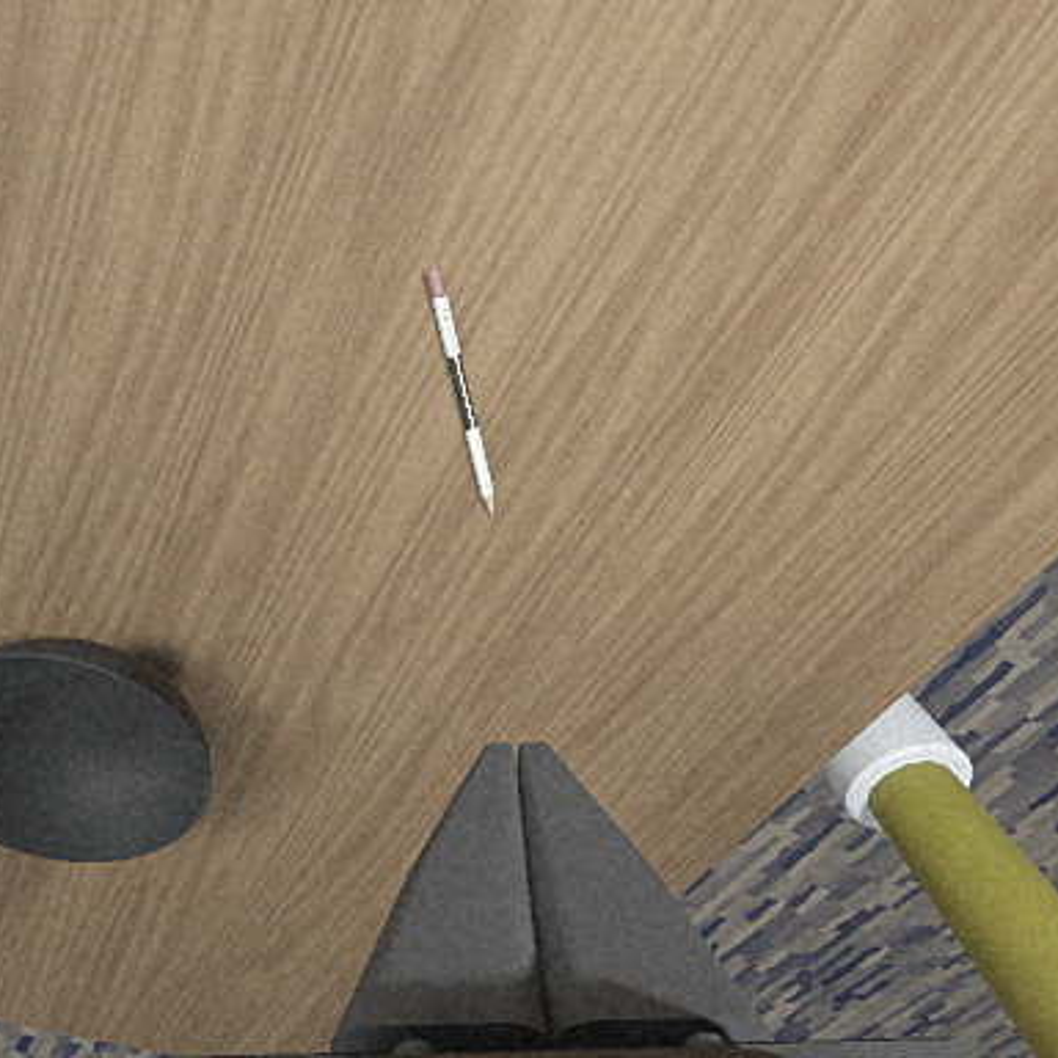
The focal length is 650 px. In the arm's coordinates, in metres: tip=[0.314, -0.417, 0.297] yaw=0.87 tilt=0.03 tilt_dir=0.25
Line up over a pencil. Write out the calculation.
Pencil: pixel (461, 384)
Where the gripper would land: (466, 415)
Gap right in the picture ≈ -0.004 m
Gap up in the picture ≈ 0.017 m
Picture right, in the arm's axes = (cos(yaw), sin(yaw)) = (cos(0.87), sin(0.87)) = (0.645, 0.764)
Picture up, in the arm's axes = (-sin(yaw), cos(yaw)) = (-0.764, 0.645)
Move = gap right * picture right + gap up * picture up = -0.004 * (0.645, 0.764) + 0.017 * (-0.764, 0.645) = (-0.016, 0.008) m
Goal = tip + move = (0.314, -0.417) + (-0.016, 0.008) = (0.298, -0.409) m
Distance to move = sqrt((-0.016)^2 + 0.008^2) = 0.018 m
Already lined up (within 0.02 m)? 0.018 < 0.02, so yes
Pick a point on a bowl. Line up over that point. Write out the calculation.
Bowl: pixel (59, 750)
Where the gripper would land: (466, 415)
Gap right in the picture ≈ -0.275 m
Gap up in the picture ≈ -0.224 m
Picture right, in the arm's axes = (cos(yaw), sin(yaw)) = (cos(0.87), sin(0.87)) = (0.645, 0.764)
Picture up, in the arm's axes = (-sin(yaw), cos(yaw)) = (-0.764, 0.645)
Move = gap right * picture right + gap up * picture up = -0.275 * (0.645, 0.764) + (-0.224) * (-0.764, 0.645) = (-0.006, -0.355) m
Goal = tip + move = (0.314, -0.417) + (-0.006, -0.355) = (0.308, -0.772) m
Distance to move = sqrt((-0.006)^2 + (-0.355)^2) = 0.355 m
Already lined up (within 0.02 m)? 0.355 >= 0.02, so no
